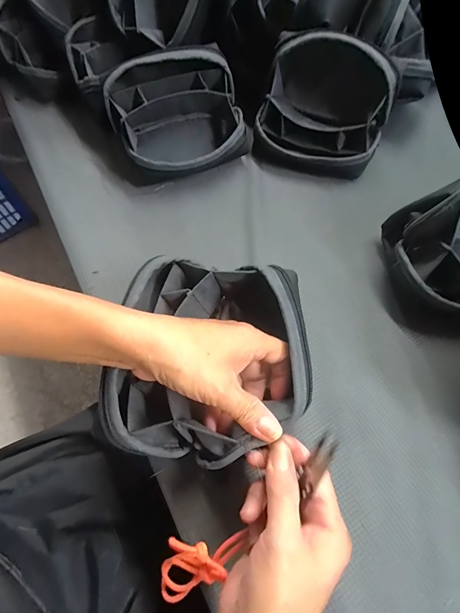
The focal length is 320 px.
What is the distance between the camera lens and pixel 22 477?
14.25 inches

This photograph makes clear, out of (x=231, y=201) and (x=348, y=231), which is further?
(x=231, y=201)

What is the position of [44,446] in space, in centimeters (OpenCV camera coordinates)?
(-22.8, 17.2, 39.5)

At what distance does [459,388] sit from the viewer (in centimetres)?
31.8

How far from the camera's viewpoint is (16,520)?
1.127 feet

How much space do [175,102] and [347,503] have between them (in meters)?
0.491

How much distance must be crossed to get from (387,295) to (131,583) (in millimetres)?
423

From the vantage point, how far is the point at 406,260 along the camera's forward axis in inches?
12.73

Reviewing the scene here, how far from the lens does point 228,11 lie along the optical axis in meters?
0.471

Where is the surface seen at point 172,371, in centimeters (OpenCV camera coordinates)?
(-3.4, 3.8, 19.0)

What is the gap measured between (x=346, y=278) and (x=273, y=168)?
0.640ft

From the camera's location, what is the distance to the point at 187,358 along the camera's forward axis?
0.624ft

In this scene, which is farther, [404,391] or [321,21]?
[321,21]

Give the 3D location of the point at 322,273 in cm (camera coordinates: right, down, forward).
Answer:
(11.4, -4.0, 39.5)

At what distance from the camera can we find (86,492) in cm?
36.6

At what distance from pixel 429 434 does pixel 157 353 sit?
0.866 ft

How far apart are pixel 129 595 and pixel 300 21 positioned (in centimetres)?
67.8

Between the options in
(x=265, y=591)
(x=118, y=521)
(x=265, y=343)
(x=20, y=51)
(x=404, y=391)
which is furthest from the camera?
(x=20, y=51)

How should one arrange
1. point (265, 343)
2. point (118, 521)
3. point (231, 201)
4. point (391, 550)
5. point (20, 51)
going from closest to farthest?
point (265, 343) → point (391, 550) → point (118, 521) → point (231, 201) → point (20, 51)

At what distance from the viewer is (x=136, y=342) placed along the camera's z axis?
19.0 cm

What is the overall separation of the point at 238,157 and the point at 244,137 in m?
0.041

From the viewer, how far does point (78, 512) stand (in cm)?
35.6

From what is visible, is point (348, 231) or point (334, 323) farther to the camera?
point (348, 231)
